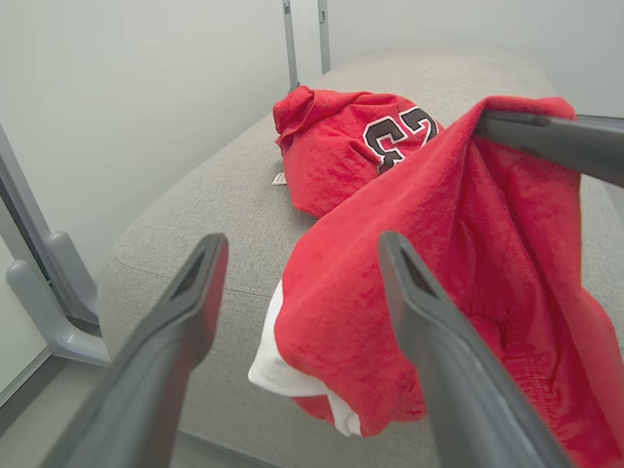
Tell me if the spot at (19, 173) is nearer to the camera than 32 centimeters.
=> Nope
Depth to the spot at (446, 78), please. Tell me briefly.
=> Close to 75.0 centimeters.
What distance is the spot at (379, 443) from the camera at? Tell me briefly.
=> The spot at (379, 443) sits about 34.6 centimeters away.
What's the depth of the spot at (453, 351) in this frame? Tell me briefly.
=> Close to 6.9 centimeters.
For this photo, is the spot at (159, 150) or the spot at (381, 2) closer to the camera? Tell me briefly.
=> The nearer one is the spot at (159, 150).
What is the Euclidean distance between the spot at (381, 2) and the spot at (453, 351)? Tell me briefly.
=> That's roughly 137.9 centimeters.
